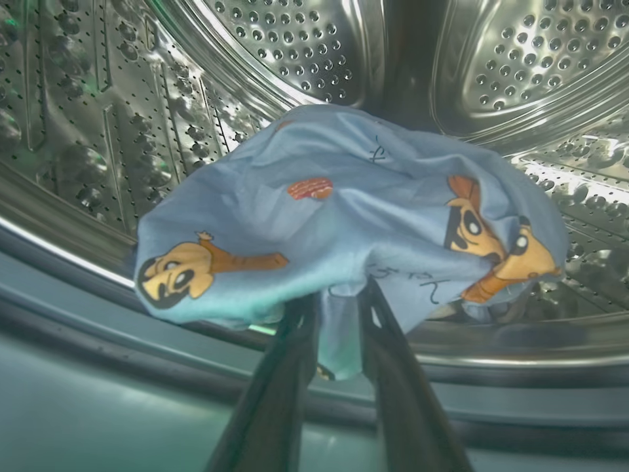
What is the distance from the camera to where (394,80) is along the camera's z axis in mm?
335

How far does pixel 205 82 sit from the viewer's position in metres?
0.347

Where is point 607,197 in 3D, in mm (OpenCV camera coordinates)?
(242, -31, 236)

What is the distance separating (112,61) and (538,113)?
0.394 meters

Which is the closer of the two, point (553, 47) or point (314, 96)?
point (553, 47)

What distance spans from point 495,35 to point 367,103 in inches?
5.54

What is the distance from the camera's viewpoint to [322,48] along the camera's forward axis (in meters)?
0.338

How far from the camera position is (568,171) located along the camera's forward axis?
270 mm

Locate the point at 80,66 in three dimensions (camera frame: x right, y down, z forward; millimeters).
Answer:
(-180, -131, 255)

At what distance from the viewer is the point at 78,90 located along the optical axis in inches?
9.92

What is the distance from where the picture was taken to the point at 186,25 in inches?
13.22

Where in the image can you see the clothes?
[348, 216]

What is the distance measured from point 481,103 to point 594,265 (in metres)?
0.190

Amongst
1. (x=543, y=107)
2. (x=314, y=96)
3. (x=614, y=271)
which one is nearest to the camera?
(x=614, y=271)

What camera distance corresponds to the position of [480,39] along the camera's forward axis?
0.282 m

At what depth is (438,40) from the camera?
0.294 metres

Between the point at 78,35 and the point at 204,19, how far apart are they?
13.0 centimetres
